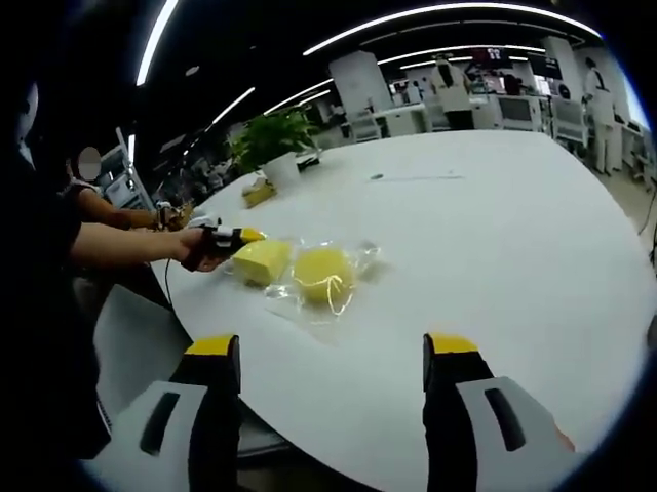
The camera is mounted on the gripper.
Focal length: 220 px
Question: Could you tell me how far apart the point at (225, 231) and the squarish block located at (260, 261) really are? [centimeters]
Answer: 11.5

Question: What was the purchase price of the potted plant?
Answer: The purchase price cannot be determined from the photo.

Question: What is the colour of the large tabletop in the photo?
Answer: The large tabletop is white.

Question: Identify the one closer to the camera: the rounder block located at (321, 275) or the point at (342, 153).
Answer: rounder block located at (321, 275)

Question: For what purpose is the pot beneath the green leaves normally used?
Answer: It is normally used to hold soil and a growing plant.

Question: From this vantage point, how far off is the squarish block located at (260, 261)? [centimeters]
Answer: 35.1

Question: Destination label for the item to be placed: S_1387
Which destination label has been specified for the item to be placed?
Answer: S_1387

